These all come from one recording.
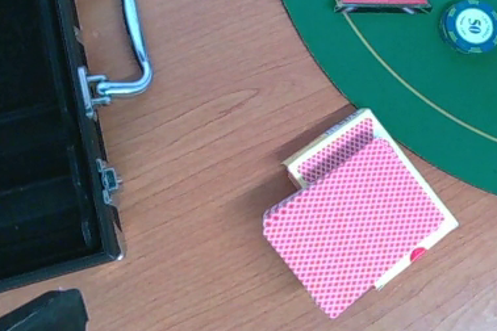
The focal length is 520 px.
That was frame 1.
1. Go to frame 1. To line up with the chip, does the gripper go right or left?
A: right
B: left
A
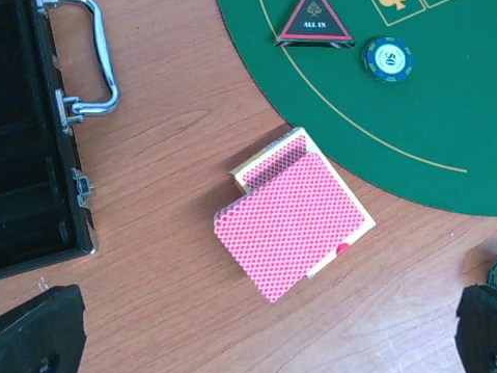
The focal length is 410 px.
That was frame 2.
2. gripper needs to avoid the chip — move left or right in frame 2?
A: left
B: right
A
